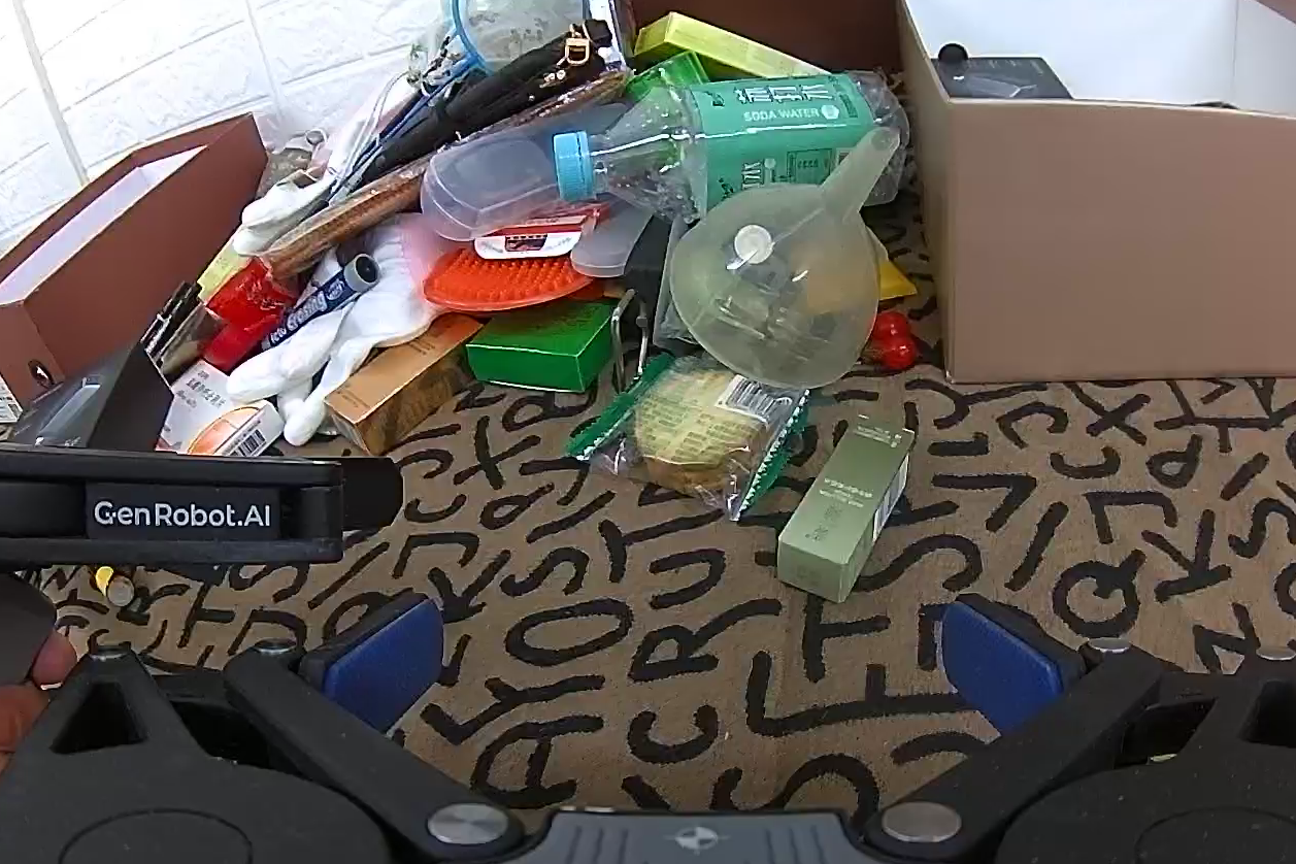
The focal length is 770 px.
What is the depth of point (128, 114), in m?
0.595
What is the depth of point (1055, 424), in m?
0.271
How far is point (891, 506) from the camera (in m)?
0.250
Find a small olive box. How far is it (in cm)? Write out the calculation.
Pixel: (846, 510)
Endpoints: (809, 487), (883, 525)
Apparent span = sqrt((883 - 809)^2 + (525 - 487)^2) = 83 px
Real span: about 2.7 cm
Distance from the camera = focal length * real span / apparent span = 770 * 2.7 / 83 = 25.0 cm
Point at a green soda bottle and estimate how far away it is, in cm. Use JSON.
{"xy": [738, 129], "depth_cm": 31.1}
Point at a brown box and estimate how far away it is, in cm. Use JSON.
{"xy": [109, 232], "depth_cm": 41.4}
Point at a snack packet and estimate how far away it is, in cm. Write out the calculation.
Pixel: (697, 428)
Endpoints: (635, 403), (781, 462)
Apparent span = sqrt((781 - 635)^2 + (462 - 403)^2) = 157 px
Real span: about 6.0 cm
Distance from the camera = focal length * real span / apparent span = 770 * 6.0 / 157 = 29.4 cm
